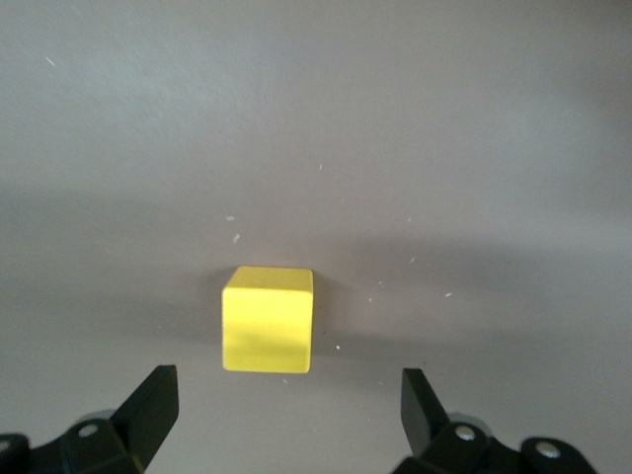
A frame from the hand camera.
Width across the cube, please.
~47 mm
